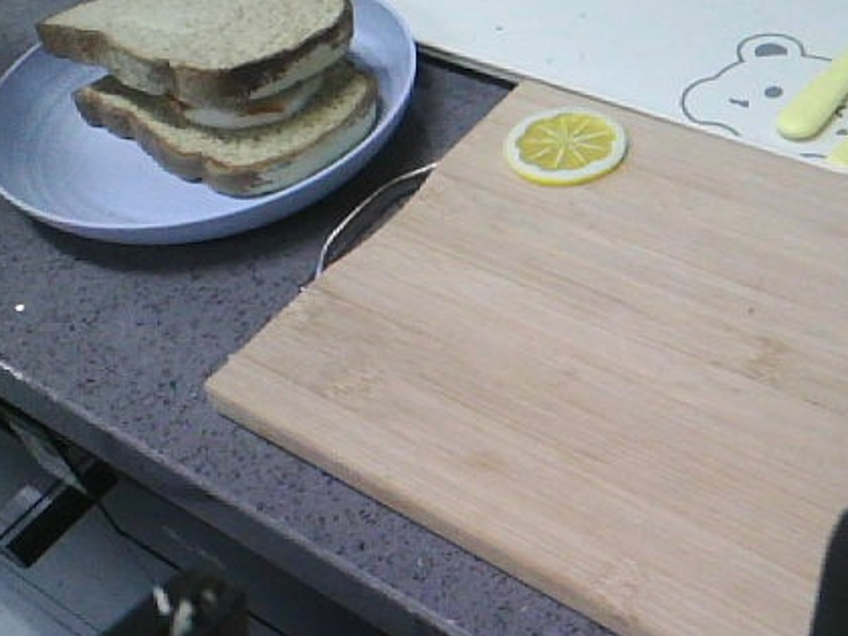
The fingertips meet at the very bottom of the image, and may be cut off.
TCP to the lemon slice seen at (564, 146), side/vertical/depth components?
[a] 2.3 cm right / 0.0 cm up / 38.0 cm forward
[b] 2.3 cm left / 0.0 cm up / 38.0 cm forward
a

